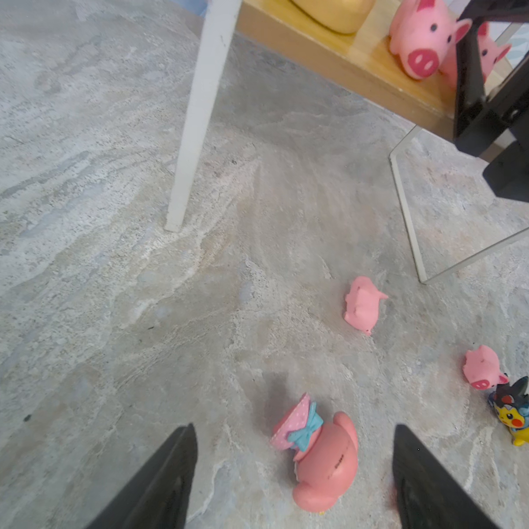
Which way should the end effector shift to line up with the black-and-yellow creature seen at column 521, row 417, left or right? Answer in a sentence.
The black-and-yellow creature seen at column 521, row 417 lies to the gripper's right.
how far ahead of the gripper tips is the black-and-yellow creature seen at column 521, row 417 along its axis
Answer in a sentence.
The approach-axis offset between the TCP and the black-and-yellow creature seen at column 521, row 417 is 13.2 centimeters.
